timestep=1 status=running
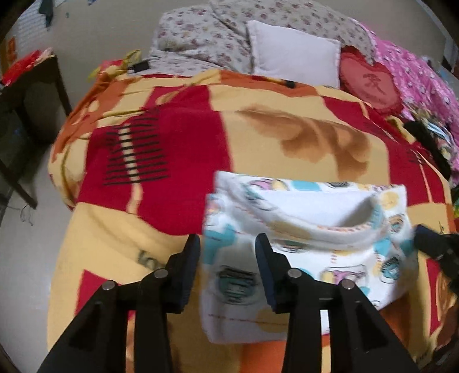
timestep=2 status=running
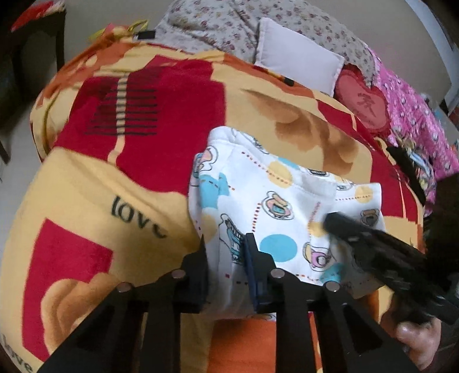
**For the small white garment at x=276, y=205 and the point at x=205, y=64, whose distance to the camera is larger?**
point at x=205, y=64

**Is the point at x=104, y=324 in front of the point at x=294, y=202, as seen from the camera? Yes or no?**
Yes

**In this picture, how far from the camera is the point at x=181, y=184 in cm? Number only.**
16.9

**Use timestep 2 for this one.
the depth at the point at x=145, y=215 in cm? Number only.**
14.2

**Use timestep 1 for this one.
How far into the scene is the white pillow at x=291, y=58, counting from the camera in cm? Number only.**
51.4

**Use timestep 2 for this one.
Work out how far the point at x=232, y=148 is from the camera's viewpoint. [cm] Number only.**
15.0

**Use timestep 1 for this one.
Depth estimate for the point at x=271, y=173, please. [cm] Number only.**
19.3

